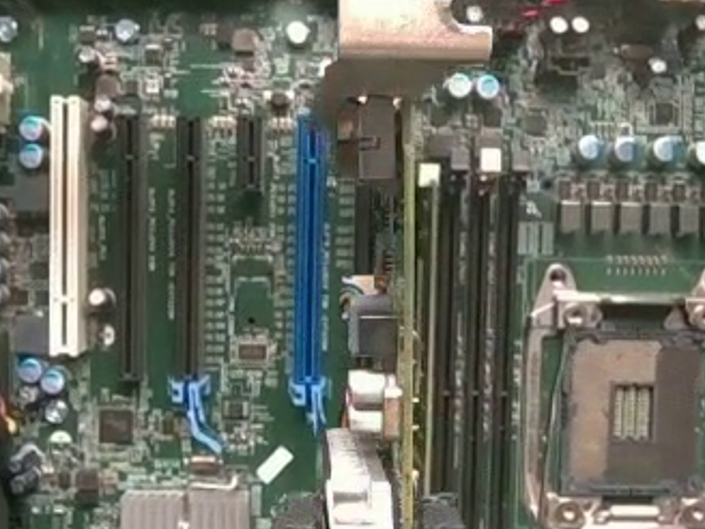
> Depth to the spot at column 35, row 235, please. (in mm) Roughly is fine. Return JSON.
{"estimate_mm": 289}
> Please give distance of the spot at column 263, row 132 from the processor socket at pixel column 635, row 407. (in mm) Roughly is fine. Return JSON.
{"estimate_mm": 164}
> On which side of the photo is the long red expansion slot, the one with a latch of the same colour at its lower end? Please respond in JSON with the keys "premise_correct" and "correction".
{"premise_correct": false, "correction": "There is no long red expansion slot; the coloured slot with a matching latch is blue and is located near the centre of the photo."}
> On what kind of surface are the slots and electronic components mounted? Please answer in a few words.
A green circuit board.
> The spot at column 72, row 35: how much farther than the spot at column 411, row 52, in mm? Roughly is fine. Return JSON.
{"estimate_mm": 164}
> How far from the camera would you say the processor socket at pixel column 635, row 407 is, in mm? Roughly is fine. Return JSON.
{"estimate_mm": 305}
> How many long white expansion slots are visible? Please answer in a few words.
One white slot.
